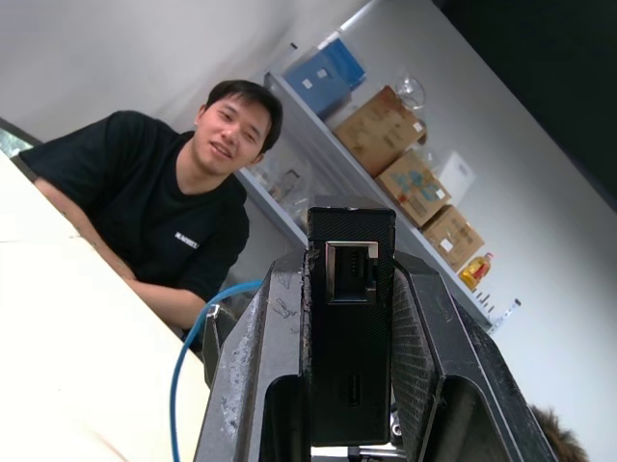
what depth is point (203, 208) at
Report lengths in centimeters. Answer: 94.0 centimeters
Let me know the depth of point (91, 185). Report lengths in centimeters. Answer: 81.8 centimeters
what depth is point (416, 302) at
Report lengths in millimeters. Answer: 75 millimeters
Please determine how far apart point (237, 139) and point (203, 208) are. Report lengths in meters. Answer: 0.205 meters
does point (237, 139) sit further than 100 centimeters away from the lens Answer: no
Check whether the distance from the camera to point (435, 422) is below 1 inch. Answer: no
